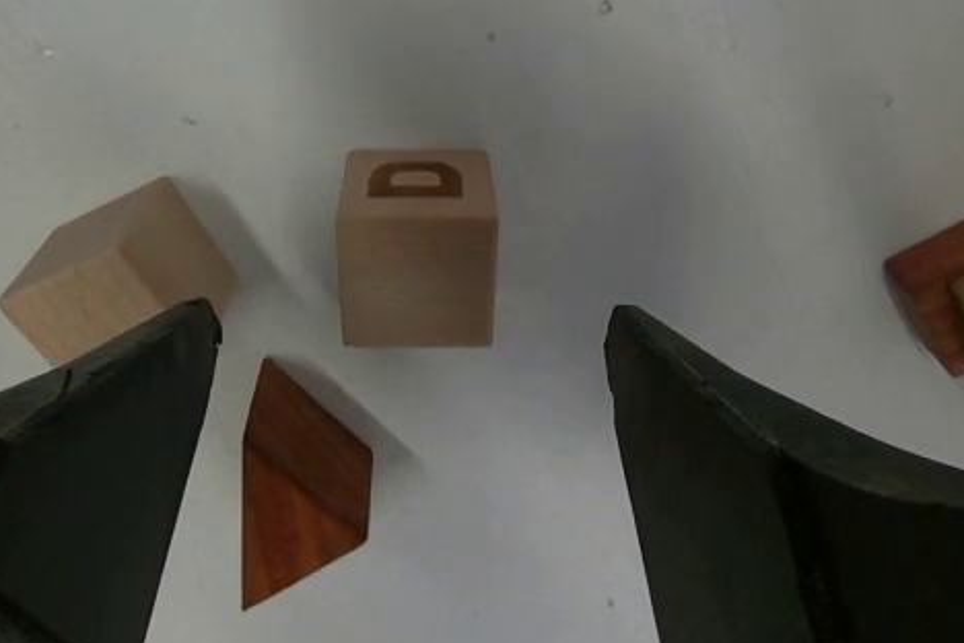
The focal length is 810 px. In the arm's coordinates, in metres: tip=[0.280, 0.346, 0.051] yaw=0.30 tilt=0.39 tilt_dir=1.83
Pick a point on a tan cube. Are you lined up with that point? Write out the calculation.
Tan cube: at (417, 211)
Where the gripper would land: (408, 304)
Gap right in the image: about 0.002 m
Gap up in the image: about 0.018 m
Image right, in the arm's axes = (cos(yaw), sin(yaw)) = (cos(0.30), sin(0.30)) = (0.955, 0.296)
Image up, in the arm's axes = (-sin(yaw), cos(yaw)) = (-0.296, 0.955)
Move = gap right * image right + gap up * image up = 0.002 * (0.955, 0.296) + 0.018 * (-0.296, 0.955) = (-0.003, 0.018) m
New position = tip + move = (0.280, 0.346) + (-0.003, 0.018) = (0.277, 0.364) m
Distance to move = sqrt((-0.003)^2 + 0.018^2) = 0.018 m
Lined up (within 0.02 m)? 0.018 < 0.02, so yes
